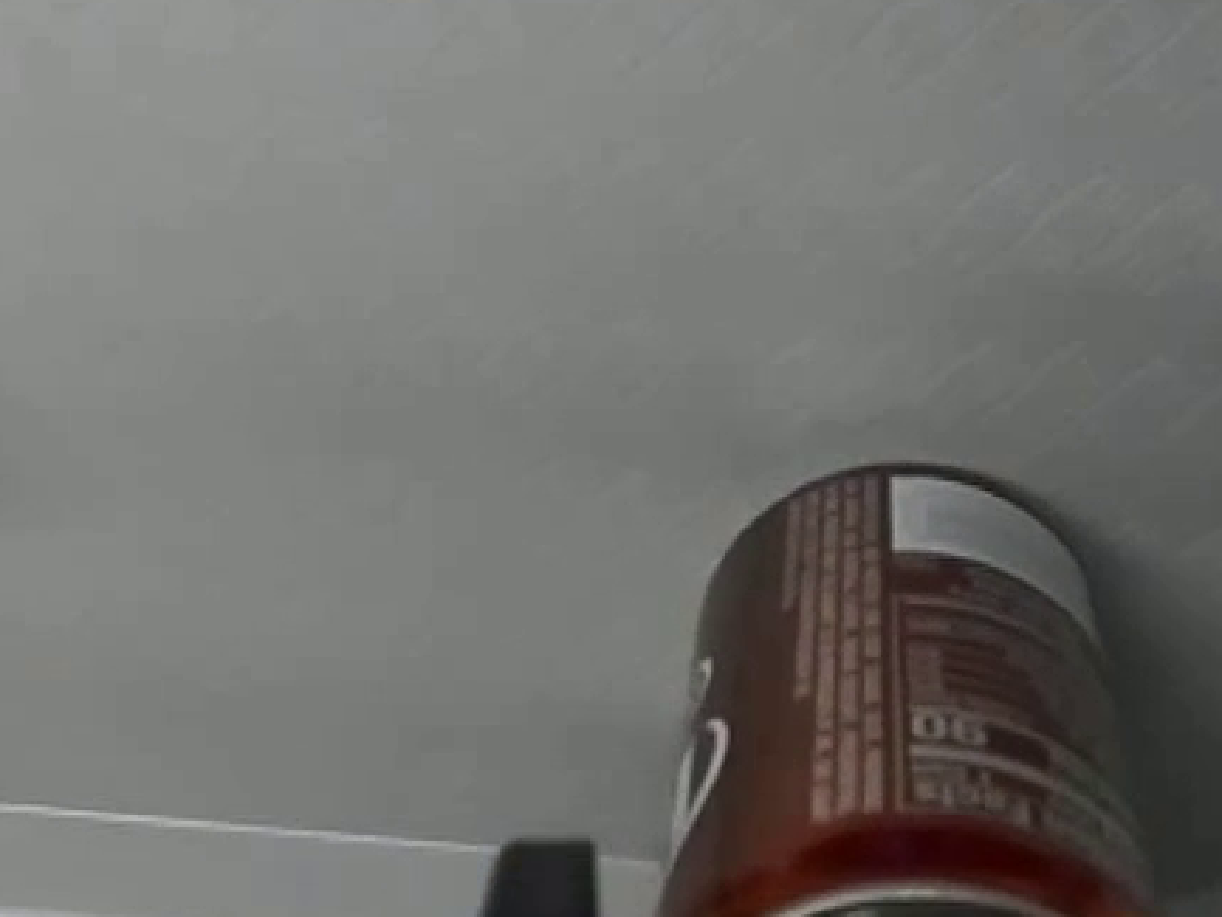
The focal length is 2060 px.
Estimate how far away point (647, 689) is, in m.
0.30
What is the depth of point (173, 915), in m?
0.31
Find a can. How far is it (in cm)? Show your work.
Pixel: (904, 816)
Opposite edges: (664, 883), (1150, 883)
Size in the image = 1150 - 664 = 486 px
Physical size ≈ 5.0 cm
Depth = focal length * physical size / size in the image = 2060 * 5.0 / 486 = 21.2 cm
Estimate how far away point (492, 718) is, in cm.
30.7
